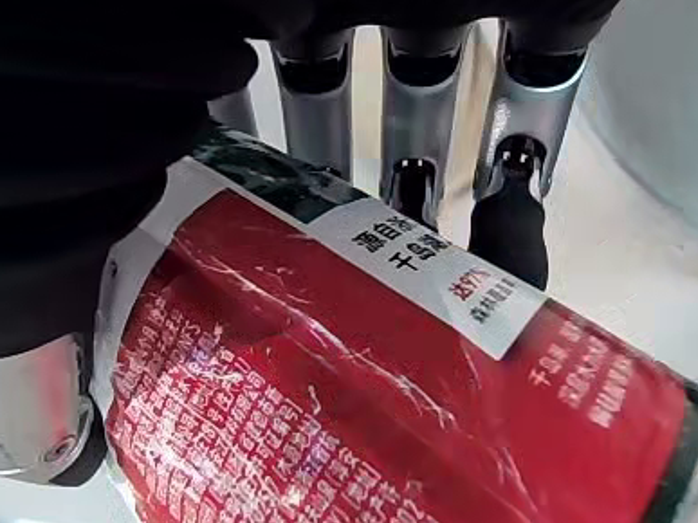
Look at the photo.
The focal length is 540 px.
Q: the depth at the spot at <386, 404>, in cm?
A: 7 centimeters
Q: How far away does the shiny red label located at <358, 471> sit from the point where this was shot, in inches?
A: 3 inches
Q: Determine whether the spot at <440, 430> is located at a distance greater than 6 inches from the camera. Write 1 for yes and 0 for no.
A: 0
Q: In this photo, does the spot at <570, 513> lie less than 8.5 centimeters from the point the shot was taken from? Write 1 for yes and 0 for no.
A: 1
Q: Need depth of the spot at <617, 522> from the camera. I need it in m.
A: 0.06 meters
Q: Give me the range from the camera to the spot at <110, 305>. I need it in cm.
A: 9 centimeters
